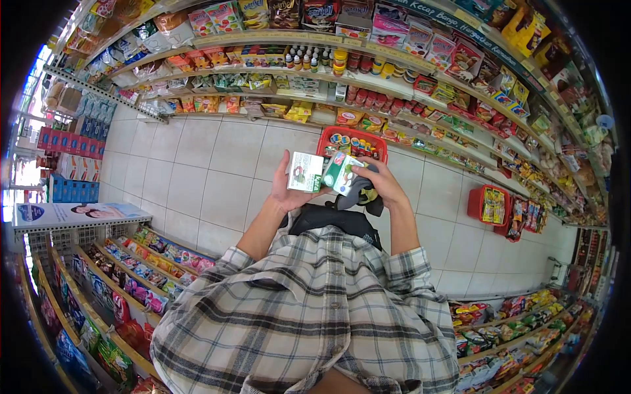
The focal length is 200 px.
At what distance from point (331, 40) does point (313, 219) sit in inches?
20.70

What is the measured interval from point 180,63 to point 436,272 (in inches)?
77.49

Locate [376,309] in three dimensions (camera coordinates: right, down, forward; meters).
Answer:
(0.079, 0.142, 0.225)

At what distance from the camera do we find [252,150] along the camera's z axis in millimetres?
1274

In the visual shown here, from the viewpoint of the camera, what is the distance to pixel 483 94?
0.441 meters

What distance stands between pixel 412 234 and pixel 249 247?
1.117 ft

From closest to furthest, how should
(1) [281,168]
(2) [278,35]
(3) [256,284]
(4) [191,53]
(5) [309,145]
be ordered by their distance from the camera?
(3) [256,284] → (1) [281,168] → (2) [278,35] → (4) [191,53] → (5) [309,145]

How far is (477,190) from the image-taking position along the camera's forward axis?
116.3 cm

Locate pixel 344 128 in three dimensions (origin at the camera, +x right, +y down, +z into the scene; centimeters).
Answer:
(16.7, -40.2, 109.3)

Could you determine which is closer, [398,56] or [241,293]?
[241,293]

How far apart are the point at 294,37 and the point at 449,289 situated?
1.778 m

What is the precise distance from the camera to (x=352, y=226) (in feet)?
1.491

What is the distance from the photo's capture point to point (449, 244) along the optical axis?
119.4cm

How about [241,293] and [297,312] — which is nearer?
[297,312]

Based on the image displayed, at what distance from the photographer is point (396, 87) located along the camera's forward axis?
2.118ft

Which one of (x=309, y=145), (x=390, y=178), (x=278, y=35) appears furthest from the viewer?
(x=309, y=145)

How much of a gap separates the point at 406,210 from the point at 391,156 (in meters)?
1.003

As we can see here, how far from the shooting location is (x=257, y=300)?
8.92 inches

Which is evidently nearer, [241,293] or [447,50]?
[241,293]

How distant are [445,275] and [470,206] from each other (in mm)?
548

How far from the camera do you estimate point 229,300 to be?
21.6 cm

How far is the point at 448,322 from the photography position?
245mm

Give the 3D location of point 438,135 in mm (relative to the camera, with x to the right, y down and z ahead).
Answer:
(657, -340, 897)
